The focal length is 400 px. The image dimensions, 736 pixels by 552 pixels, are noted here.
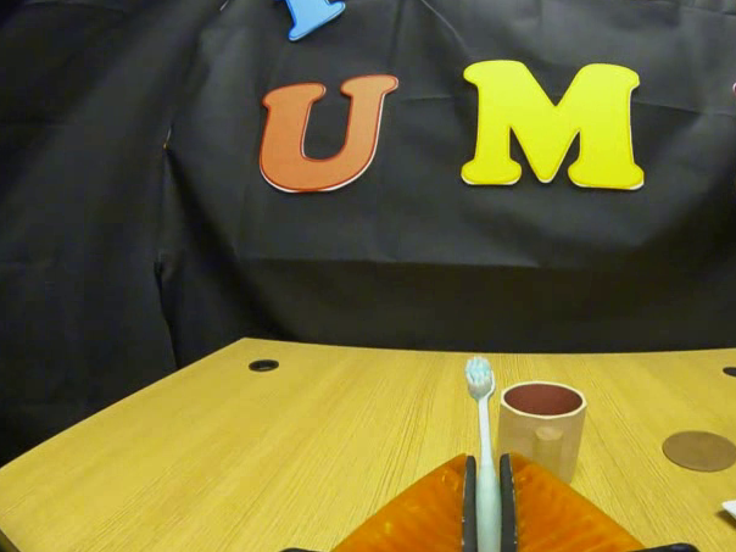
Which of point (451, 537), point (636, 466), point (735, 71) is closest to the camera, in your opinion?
point (451, 537)

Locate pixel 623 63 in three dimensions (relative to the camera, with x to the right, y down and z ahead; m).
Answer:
(0.451, -0.499, 0.538)

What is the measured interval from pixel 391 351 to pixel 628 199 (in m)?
0.52

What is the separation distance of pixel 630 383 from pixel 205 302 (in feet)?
2.69

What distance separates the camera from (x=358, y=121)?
0.71m

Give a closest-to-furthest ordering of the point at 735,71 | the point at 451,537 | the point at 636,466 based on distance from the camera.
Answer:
the point at 451,537 → the point at 636,466 → the point at 735,71

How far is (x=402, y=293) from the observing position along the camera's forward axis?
691 mm

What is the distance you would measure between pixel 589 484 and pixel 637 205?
21.74 inches

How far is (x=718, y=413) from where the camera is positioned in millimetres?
299

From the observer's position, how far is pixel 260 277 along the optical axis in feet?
2.49

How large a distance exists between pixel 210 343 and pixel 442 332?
51.3 centimetres

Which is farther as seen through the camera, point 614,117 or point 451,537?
point 614,117

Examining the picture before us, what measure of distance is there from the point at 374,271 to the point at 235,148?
1.414 ft

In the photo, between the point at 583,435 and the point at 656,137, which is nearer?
the point at 583,435

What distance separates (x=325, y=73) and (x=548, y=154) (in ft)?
1.65

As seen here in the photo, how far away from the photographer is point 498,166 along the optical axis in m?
0.64

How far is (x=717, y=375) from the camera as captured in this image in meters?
0.39

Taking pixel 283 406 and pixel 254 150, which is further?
pixel 254 150

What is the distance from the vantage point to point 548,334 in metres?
0.62

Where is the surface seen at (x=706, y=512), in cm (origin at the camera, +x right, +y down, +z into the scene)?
(25.3, 22.3, 16.6)

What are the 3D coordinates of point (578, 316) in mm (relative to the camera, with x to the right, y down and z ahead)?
(363, 79, 602)

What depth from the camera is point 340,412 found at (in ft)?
1.46

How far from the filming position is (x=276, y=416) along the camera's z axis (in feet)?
1.44
